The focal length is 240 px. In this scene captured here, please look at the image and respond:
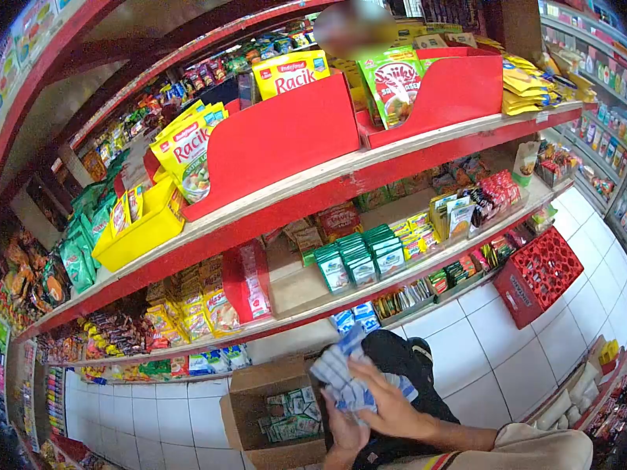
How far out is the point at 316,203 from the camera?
36.3cm

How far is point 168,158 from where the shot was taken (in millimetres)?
281

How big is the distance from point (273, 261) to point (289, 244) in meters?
0.079

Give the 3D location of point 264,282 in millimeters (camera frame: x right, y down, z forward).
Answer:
(-139, 136, 667)

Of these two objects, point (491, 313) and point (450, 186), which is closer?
point (450, 186)

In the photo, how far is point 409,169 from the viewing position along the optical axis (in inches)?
13.93

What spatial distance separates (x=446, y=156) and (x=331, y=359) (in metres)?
0.368

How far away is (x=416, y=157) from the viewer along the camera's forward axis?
1.117 feet

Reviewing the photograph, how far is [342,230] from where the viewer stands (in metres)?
0.752

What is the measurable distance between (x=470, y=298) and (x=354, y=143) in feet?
3.227

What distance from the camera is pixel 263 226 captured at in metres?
0.368

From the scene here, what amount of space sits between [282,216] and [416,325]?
34.83 inches

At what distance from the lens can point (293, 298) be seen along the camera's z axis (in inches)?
26.05

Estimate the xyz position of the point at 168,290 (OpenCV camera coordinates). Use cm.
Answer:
(-47.7, 18.2, 67.1)

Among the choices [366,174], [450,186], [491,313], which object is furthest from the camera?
[491,313]

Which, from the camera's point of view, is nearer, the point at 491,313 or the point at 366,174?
the point at 366,174

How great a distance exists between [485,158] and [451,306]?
0.661 metres

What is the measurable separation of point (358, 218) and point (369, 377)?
524 mm

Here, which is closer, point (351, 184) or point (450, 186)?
point (351, 184)

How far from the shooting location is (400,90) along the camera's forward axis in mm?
320

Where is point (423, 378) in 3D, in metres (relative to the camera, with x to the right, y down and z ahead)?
(0.428, 0.562, 0.742)

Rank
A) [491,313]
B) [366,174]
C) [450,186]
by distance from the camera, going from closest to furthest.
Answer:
[366,174]
[450,186]
[491,313]

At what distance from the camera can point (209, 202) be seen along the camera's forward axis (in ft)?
1.248
